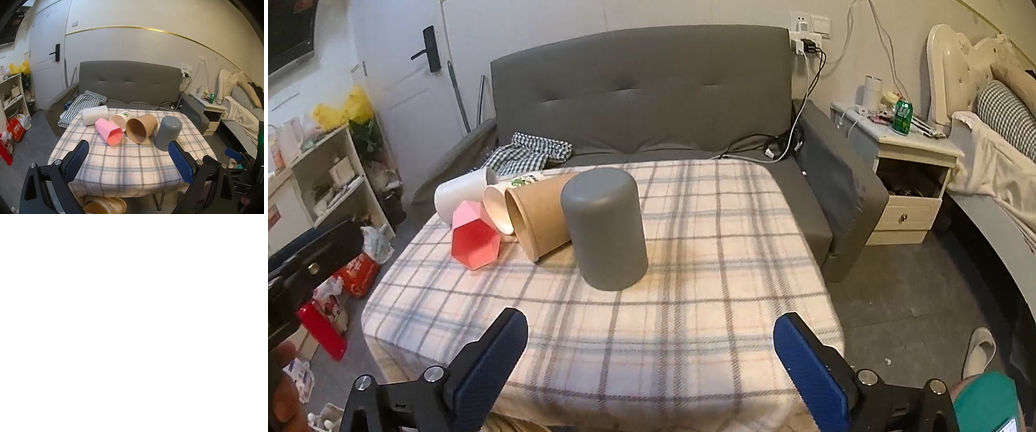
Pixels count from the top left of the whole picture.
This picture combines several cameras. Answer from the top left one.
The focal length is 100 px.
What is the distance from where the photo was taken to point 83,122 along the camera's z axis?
0.41m

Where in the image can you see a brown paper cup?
[141, 127]

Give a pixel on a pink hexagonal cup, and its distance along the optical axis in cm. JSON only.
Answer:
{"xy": [108, 132], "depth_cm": 28.7}

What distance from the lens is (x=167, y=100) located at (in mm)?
1073

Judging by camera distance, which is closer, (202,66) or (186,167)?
(186,167)

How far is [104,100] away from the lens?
3.368 feet

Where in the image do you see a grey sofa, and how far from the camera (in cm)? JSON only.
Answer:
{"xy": [128, 85], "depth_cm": 104.1}

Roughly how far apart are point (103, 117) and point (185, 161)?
1.126ft

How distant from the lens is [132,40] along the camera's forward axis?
921mm

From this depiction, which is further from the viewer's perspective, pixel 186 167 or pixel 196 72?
pixel 196 72

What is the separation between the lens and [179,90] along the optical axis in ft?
3.67

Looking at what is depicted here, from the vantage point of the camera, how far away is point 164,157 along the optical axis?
0.28 m

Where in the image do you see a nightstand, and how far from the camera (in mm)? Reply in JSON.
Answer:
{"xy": [209, 105], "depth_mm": 832}

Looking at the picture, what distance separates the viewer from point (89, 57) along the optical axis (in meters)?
1.02

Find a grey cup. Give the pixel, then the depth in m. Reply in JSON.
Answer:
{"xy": [168, 132], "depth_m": 0.272}

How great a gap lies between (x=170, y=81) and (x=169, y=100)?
22.0 cm

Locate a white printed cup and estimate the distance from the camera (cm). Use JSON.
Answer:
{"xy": [120, 118], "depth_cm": 35.9}

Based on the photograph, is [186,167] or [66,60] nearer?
[186,167]

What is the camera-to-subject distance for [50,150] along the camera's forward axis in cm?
76.8

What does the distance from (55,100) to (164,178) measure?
0.96 metres

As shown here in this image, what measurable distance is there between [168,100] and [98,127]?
0.94 m

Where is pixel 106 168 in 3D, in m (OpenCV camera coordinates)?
(-0.059, 0.150, 0.238)

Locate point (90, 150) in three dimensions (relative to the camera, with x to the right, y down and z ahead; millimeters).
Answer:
(-119, 118, 287)
